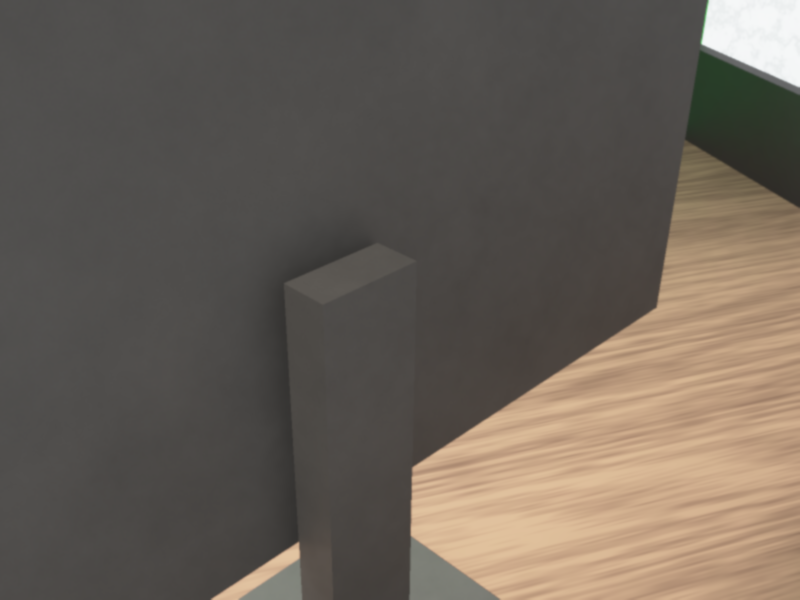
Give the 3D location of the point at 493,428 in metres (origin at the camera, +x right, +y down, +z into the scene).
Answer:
(0.076, 0.104, 0.776)

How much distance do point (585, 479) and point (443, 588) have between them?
0.163 metres

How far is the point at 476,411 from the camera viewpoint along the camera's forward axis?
0.559 m

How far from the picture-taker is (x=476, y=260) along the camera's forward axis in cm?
50.4

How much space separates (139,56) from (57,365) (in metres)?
0.112

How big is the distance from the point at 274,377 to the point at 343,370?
3.3cm

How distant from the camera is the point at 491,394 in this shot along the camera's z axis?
22.23 inches

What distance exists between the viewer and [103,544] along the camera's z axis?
38.7cm

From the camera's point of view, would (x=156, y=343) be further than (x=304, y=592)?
No

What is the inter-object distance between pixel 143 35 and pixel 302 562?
0.912ft

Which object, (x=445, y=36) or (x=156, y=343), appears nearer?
(x=156, y=343)

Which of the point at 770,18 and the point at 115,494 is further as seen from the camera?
the point at 770,18

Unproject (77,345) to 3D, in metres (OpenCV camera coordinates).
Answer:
(-0.116, 0.016, 0.343)

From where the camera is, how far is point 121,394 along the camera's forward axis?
36.6 centimetres

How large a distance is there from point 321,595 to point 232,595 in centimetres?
16.1

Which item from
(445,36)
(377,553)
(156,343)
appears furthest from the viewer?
(377,553)

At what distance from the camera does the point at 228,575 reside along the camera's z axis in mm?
451

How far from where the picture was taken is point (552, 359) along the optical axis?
1.978 ft

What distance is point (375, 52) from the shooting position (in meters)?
0.397

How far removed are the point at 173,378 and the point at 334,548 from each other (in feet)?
0.428

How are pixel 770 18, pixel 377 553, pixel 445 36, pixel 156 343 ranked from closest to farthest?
pixel 156 343, pixel 445 36, pixel 377 553, pixel 770 18

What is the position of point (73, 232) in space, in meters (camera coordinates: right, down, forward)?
(-0.111, -0.023, 0.326)

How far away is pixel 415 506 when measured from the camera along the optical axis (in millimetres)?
695
